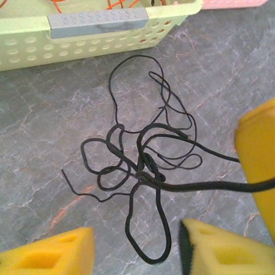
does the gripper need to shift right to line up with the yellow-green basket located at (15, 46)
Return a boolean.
false
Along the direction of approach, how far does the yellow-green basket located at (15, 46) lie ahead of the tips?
around 0.131 metres
